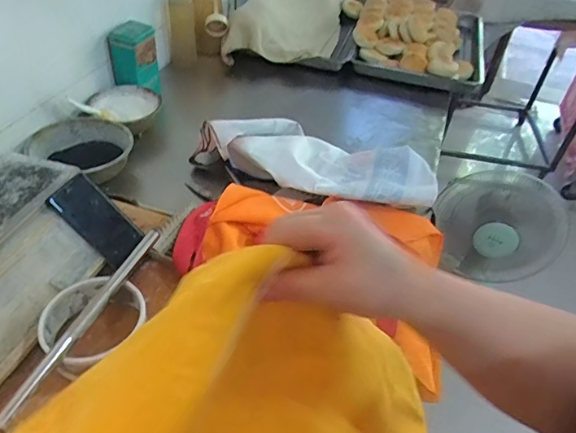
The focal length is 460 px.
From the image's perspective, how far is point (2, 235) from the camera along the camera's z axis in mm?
619

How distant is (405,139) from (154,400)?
0.86 m

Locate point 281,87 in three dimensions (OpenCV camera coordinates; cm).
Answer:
(-1.6, -33.0, 118.1)

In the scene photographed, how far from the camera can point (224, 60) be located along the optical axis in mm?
1227

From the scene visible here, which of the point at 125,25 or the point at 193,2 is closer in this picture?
the point at 125,25

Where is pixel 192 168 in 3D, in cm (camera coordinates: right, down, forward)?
(-19.9, -9.9, 95.9)

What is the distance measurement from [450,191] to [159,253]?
896 millimetres

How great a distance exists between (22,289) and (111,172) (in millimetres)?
324

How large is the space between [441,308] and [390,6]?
1.22 m

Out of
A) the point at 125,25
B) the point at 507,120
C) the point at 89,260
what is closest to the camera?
the point at 89,260

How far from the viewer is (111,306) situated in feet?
2.18

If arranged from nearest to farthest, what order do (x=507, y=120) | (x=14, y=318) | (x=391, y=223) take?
(x=14, y=318)
(x=391, y=223)
(x=507, y=120)

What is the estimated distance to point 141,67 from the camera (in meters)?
1.03

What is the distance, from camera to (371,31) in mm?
1207

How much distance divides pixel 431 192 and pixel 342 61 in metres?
0.50

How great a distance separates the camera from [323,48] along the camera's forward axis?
4.241ft

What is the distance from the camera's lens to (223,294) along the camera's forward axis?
0.979ft

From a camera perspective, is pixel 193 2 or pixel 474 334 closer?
pixel 474 334

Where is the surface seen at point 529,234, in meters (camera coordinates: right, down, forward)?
(0.733, 0.056, 1.401)

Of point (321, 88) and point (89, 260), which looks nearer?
point (89, 260)

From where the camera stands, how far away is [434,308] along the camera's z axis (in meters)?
0.35

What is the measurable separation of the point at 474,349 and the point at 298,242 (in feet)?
0.53

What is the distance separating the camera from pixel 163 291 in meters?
0.71
